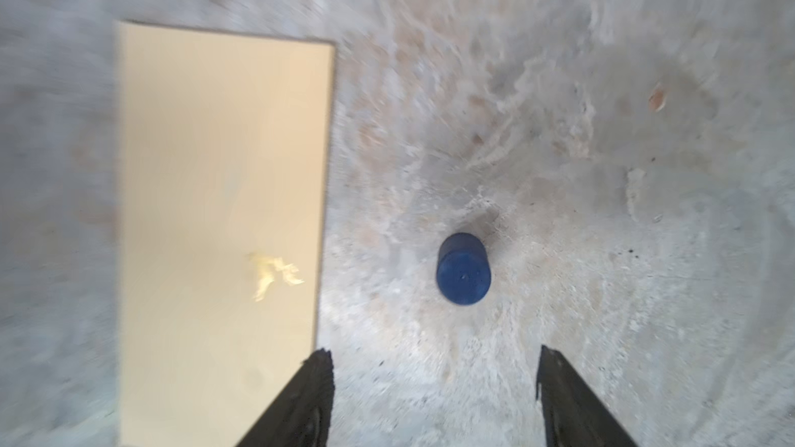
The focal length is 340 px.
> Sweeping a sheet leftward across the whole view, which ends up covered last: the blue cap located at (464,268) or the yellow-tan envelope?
the yellow-tan envelope
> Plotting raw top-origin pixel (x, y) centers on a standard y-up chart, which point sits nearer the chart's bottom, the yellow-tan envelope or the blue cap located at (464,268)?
the yellow-tan envelope
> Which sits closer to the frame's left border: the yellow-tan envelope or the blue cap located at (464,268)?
the yellow-tan envelope
